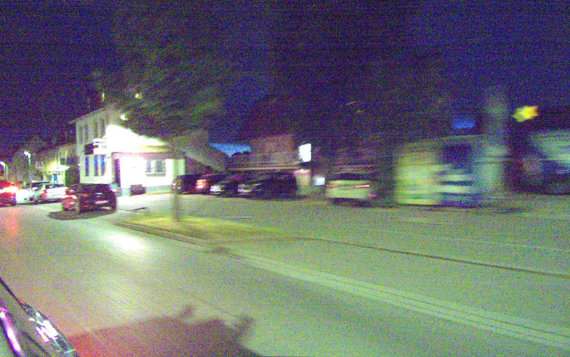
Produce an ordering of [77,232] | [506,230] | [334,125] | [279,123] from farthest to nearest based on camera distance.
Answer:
[279,123]
[334,125]
[77,232]
[506,230]

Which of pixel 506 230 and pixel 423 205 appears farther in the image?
pixel 423 205

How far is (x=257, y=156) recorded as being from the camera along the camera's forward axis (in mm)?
29795

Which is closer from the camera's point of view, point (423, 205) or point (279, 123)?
point (423, 205)

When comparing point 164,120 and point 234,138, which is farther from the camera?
point 234,138

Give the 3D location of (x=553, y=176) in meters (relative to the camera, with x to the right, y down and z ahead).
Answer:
(11.07, -0.04, 12.01)

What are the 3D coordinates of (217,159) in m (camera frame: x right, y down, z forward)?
(-6.87, -1.94, 32.27)

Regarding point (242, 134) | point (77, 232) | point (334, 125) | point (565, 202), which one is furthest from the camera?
point (242, 134)

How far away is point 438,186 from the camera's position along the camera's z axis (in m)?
9.89

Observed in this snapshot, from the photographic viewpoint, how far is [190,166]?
29838 millimetres

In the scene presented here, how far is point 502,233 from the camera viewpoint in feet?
21.0

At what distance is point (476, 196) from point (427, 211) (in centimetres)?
145

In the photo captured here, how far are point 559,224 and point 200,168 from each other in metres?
28.1

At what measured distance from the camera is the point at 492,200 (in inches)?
381

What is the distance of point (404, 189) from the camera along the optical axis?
34.7ft

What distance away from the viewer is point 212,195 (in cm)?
2074

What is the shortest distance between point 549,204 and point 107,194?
57.7 feet

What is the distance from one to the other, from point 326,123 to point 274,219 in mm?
7605

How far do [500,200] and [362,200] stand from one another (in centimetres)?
464

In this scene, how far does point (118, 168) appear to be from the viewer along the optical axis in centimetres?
2492

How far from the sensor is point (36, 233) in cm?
881

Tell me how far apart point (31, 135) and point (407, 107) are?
8898 cm

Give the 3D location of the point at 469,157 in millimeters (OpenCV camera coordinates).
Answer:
(6059, -618, 9513)
